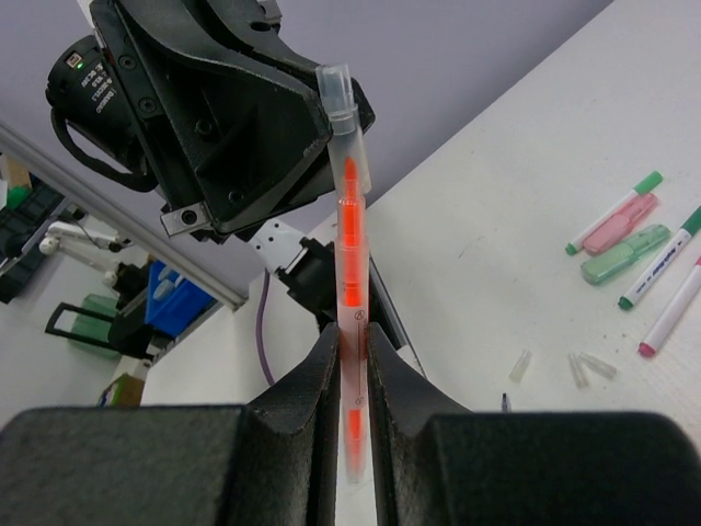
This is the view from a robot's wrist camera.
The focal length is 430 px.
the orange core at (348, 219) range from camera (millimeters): 115
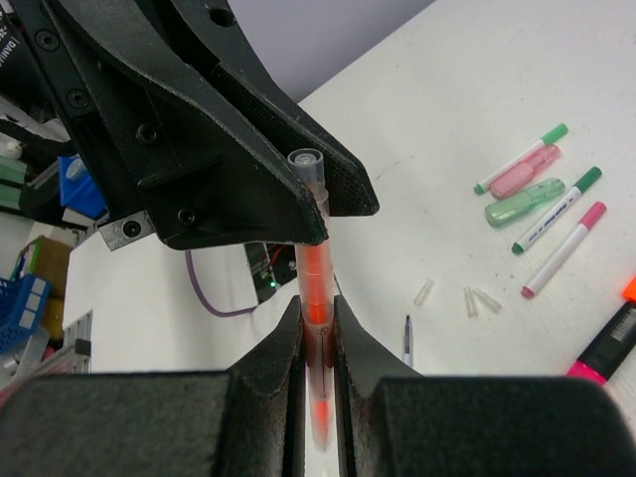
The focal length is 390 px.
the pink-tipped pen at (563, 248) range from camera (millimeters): 395
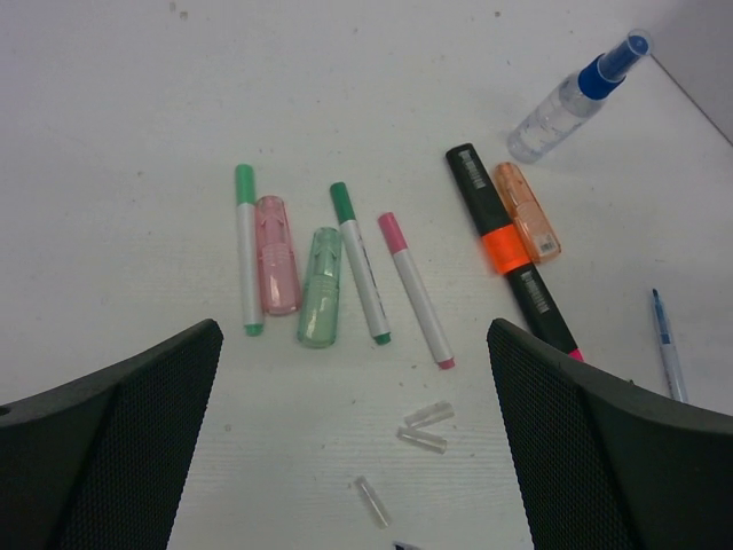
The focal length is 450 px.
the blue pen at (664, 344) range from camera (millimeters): 357
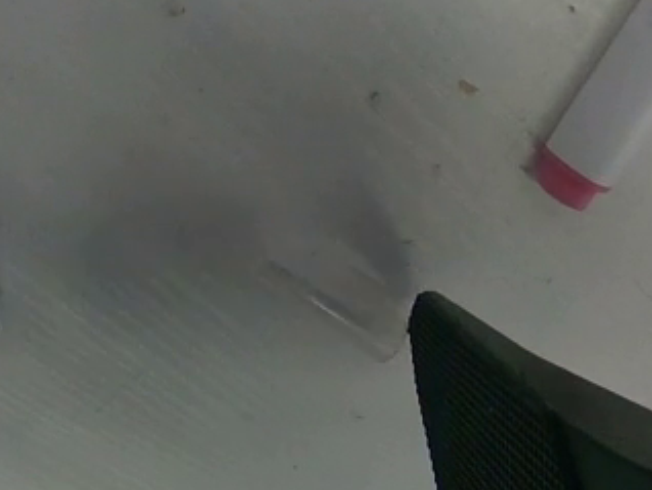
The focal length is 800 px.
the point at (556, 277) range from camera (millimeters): 160
